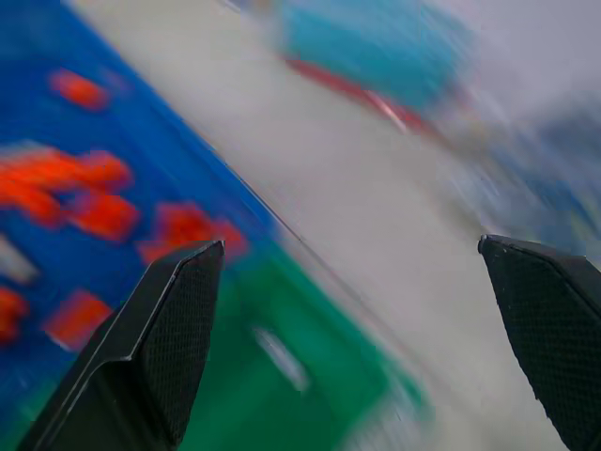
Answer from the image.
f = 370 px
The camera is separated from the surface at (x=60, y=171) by 27.2 centimeters.
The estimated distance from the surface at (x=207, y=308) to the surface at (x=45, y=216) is 22.2 centimeters.
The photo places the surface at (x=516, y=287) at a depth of 8.4 centimeters.
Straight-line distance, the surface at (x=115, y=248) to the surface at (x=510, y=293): 23.3 centimeters.
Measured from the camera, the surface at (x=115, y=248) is 24.5 centimeters away.
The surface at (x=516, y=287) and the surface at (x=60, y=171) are 29.8 centimeters apart.
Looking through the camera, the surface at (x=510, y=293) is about 8.7 centimeters away.
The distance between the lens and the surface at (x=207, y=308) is 8.8 centimeters.
